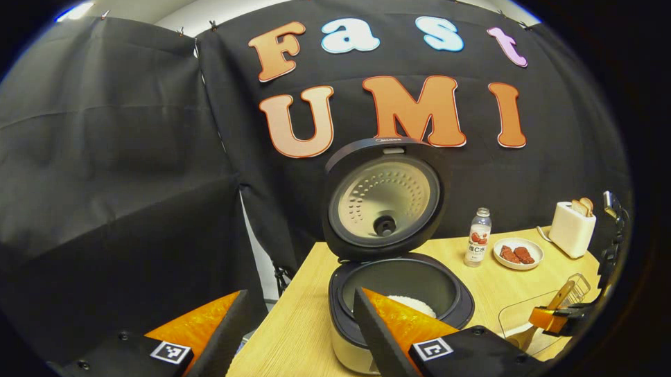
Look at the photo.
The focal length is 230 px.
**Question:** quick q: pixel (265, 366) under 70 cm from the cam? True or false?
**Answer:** true

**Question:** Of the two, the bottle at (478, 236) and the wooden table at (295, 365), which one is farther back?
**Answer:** the bottle

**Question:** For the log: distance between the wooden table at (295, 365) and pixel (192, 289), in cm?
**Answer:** 61.9 cm

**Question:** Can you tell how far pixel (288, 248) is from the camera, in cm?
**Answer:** 117.2 cm

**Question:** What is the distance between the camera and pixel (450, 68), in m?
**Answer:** 0.647 m

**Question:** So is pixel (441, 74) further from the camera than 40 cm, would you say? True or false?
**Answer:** true

